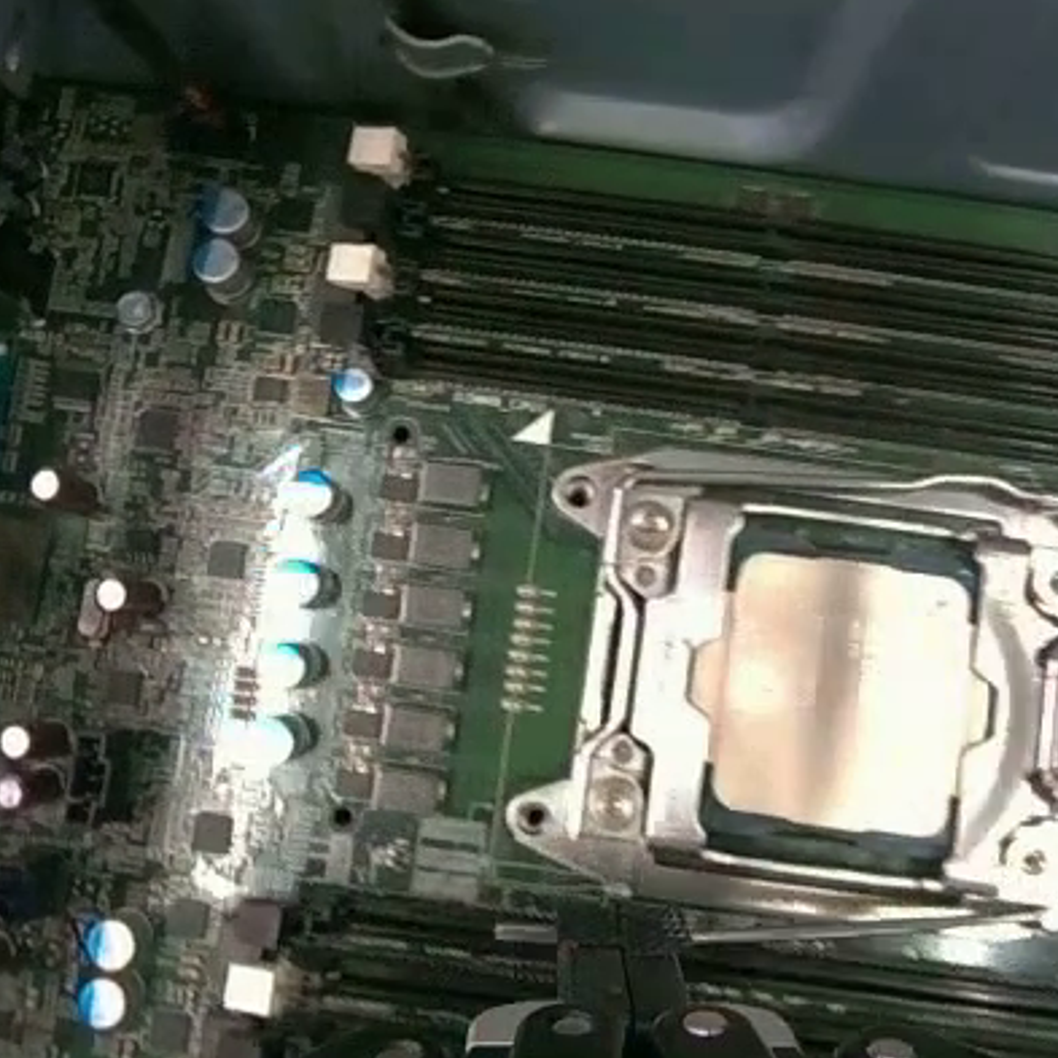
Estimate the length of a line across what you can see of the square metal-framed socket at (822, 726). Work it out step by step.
Actual size ≈ 7.9 cm
Edges: (806, 938), (843, 477)
Size in pixels = √((843 − 806)² + (938 − 477)²) = 462 px
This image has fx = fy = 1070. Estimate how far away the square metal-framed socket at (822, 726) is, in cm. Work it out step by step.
Distance = focal length × actual size / size in pixels = 1070 × 7.9 / 462 = 18.3 cm
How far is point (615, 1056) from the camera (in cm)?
10.7
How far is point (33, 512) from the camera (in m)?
0.184
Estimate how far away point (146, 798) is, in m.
0.183
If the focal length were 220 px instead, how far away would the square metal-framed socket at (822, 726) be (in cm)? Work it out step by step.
Distance = focal length × actual size / size in pixels = 220 × 7.9 / 462 = 3.8 cm
